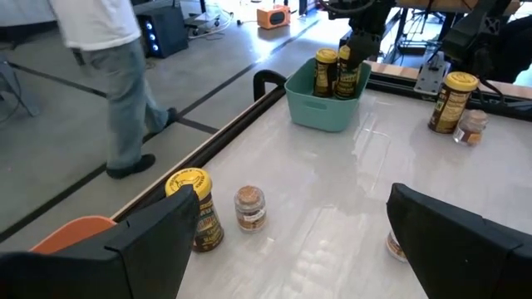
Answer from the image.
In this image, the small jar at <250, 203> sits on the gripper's left.
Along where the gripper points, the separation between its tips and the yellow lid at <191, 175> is 18.2 cm.
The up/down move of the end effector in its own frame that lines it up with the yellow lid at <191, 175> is 7.5 cm down.
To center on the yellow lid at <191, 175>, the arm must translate left.
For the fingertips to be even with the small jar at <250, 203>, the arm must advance 20.2 cm.
